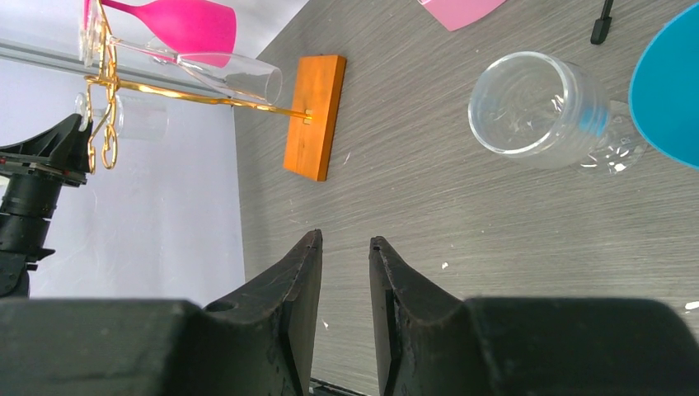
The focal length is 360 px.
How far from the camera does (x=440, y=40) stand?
1.489 ft

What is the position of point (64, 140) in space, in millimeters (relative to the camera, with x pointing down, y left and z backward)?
(-84, 409, -503)

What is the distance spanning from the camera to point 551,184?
0.353 metres

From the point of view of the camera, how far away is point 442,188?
1.475 feet

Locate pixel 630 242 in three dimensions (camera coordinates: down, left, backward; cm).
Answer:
(3.8, -24.1, -30.3)

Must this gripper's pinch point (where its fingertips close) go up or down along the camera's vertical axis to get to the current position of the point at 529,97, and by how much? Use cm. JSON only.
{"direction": "up", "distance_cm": 8.1}

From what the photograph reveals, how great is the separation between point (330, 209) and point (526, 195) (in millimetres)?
334

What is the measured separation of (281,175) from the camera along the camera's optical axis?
2.462 ft

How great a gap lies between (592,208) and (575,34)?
166mm

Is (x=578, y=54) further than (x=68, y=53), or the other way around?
(x=68, y=53)

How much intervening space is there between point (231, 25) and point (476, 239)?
435mm

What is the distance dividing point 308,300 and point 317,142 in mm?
530

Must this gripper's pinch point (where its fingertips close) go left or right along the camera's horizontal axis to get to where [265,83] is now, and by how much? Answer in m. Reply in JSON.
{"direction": "left", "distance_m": 0.128}

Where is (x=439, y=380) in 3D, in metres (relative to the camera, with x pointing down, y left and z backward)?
(0.025, -0.012, -0.049)

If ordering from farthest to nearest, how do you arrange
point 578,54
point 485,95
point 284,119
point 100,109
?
point 284,119 → point 100,109 → point 578,54 → point 485,95

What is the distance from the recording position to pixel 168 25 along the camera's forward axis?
46.6 centimetres

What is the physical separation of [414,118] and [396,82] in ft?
0.218

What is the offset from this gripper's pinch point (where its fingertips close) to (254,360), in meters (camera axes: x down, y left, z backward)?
(0.008, 0.012, 0.095)

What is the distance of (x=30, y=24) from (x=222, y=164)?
0.464 metres

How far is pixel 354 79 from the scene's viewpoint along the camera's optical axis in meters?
0.578

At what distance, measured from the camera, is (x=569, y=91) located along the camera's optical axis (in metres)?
0.183

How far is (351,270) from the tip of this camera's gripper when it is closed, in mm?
438

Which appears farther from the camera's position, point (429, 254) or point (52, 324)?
point (429, 254)

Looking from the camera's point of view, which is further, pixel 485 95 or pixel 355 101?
pixel 355 101

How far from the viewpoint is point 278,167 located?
0.759 metres

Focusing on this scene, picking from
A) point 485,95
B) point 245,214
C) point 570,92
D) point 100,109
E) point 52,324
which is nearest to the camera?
point 52,324

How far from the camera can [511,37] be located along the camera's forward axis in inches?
15.12
